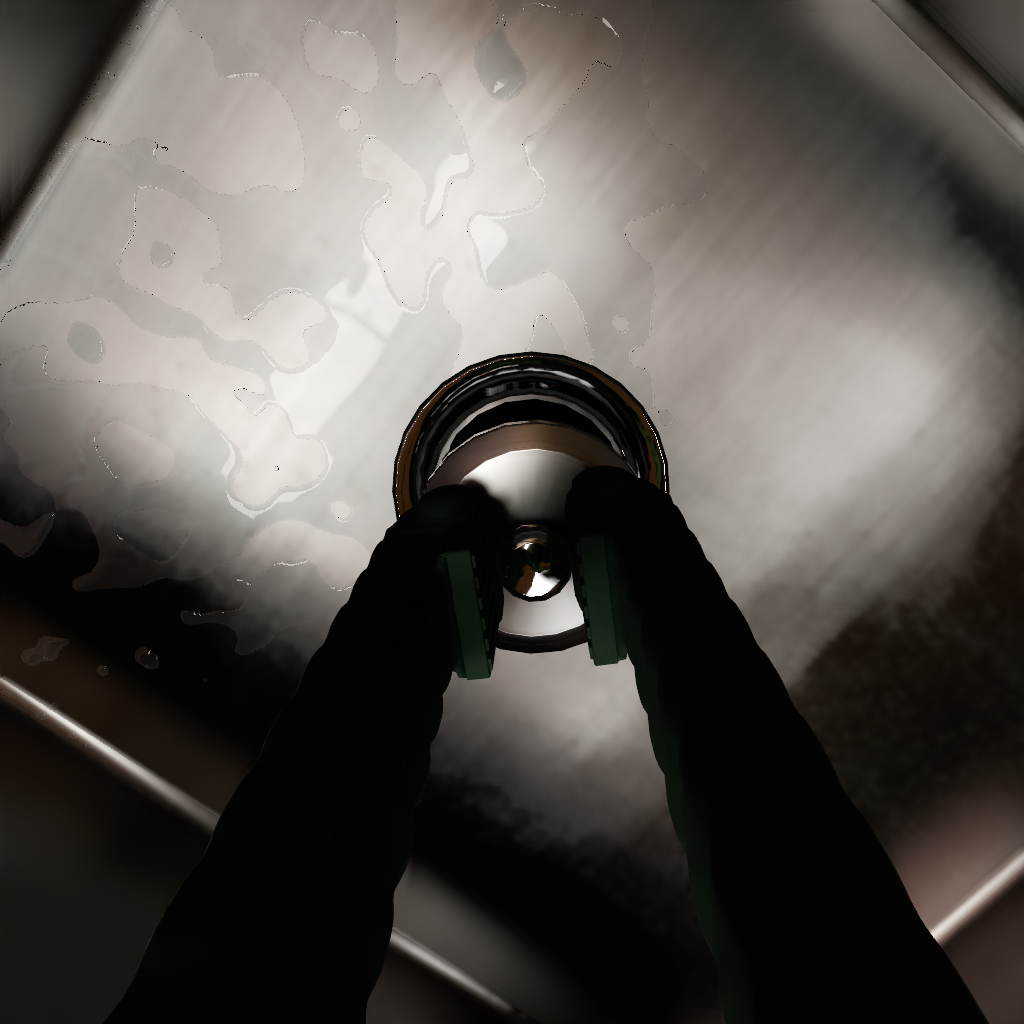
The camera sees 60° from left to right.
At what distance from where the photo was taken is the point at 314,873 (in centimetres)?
10.2

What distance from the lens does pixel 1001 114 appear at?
257 millimetres

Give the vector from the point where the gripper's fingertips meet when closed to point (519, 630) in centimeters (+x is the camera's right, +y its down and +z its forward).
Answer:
(-0.4, 2.2, 1.7)

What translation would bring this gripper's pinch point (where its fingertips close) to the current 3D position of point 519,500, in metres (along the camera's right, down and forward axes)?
(-0.004, -0.015, 0.006)

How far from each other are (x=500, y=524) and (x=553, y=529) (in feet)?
0.061

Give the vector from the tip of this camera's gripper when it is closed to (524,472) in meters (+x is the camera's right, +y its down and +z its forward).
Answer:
(-0.002, -0.022, 0.004)

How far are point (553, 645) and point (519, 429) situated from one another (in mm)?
64

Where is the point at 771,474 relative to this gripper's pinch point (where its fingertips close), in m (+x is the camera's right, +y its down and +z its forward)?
(0.080, -0.024, 0.058)

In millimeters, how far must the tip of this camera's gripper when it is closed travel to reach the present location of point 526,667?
90

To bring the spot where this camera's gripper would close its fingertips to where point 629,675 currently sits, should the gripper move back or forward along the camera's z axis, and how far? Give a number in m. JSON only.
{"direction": "forward", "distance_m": 0.080}

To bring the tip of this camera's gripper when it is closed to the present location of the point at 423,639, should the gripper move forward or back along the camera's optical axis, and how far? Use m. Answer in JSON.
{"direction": "back", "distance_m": 0.063}

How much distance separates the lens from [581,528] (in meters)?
0.199

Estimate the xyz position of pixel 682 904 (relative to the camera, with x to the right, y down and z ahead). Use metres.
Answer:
(0.066, 0.152, 0.342)

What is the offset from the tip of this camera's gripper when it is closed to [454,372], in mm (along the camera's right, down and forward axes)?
(-24, -56, 49)

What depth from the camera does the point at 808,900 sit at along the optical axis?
0.283 ft

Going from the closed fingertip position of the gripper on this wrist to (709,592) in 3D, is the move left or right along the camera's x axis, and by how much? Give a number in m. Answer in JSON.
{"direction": "right", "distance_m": 0.030}

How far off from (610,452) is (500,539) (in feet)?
0.125

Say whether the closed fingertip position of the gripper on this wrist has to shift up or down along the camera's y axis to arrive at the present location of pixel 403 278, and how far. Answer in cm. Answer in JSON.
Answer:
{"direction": "up", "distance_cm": 8.4}

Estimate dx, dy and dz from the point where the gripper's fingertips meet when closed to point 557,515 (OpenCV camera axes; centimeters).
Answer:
(0.7, -1.1, 0.6)

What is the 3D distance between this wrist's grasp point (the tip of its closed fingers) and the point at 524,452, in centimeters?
2.8
